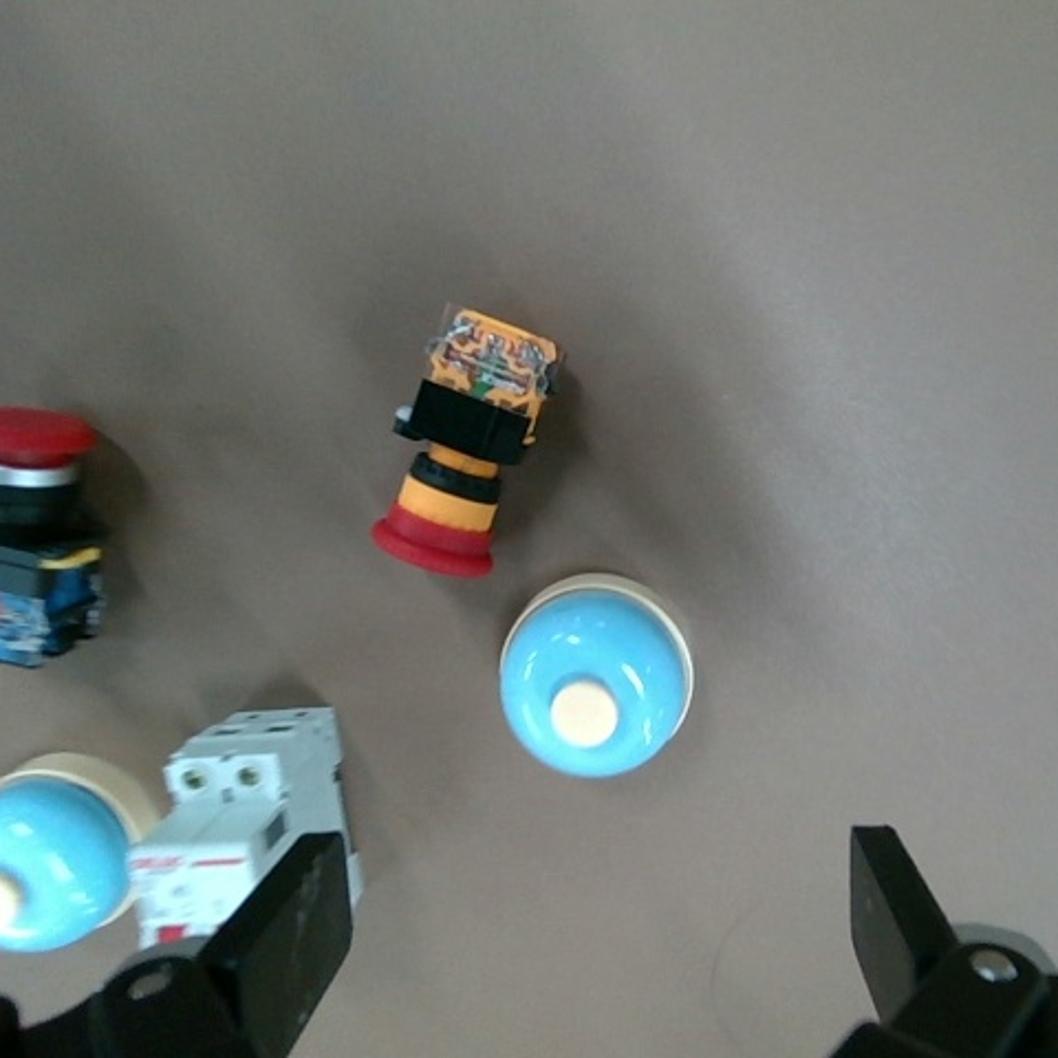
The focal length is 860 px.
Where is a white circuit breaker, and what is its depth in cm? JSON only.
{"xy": [256, 781], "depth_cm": 26.2}
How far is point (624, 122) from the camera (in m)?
0.256
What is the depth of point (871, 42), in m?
0.249
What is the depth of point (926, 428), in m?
0.269
